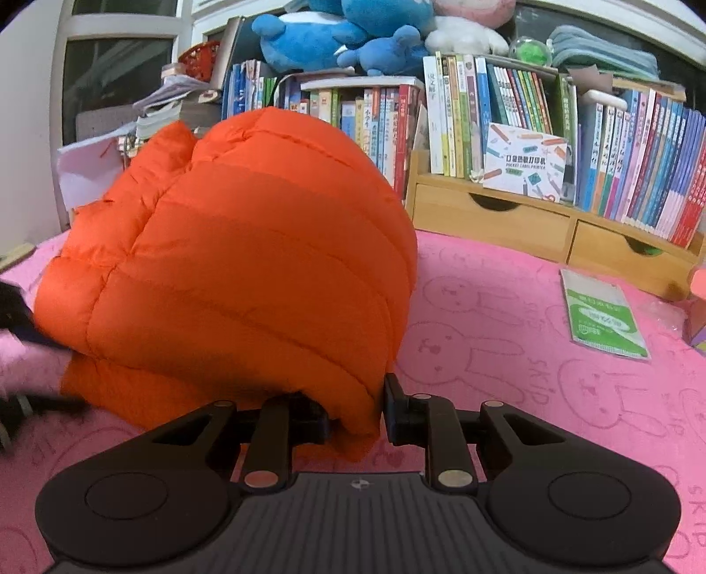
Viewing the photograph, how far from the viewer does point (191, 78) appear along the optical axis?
0.446 meters

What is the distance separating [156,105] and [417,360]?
696 millimetres

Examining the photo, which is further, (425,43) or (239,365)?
(425,43)

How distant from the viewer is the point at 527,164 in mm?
368

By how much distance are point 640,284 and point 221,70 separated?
76.2 centimetres

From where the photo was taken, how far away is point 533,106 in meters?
0.379

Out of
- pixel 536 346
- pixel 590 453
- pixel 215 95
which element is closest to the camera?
pixel 590 453

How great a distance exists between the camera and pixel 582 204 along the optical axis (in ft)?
1.225

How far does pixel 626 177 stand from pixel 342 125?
45.7 centimetres

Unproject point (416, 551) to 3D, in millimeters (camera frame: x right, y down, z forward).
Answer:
(8, 37, 39)

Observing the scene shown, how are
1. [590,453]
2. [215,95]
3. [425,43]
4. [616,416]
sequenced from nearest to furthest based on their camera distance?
1. [590,453]
2. [616,416]
3. [425,43]
4. [215,95]

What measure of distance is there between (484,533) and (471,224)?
0.439 m

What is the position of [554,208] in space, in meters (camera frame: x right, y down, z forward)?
(0.262, -0.127, 0.375)

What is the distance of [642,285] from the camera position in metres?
0.340

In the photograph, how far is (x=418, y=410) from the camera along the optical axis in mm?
95

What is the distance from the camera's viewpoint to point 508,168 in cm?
38.0

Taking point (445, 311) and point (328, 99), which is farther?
point (328, 99)

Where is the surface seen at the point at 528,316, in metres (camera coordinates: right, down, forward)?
(0.159, 0.012, 0.283)

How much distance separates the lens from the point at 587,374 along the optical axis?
211mm

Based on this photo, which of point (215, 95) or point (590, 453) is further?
point (215, 95)

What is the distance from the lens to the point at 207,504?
4.5cm

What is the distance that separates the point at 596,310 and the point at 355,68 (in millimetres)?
494

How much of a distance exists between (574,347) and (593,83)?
386 millimetres
